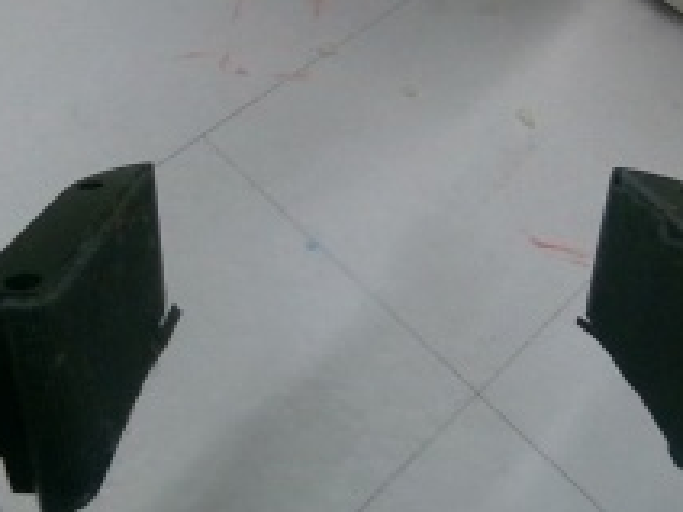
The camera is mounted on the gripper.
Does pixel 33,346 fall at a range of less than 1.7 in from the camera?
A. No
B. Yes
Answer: A
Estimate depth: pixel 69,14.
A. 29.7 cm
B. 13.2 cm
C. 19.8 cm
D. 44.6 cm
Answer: C
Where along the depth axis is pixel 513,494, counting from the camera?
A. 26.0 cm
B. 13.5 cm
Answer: B
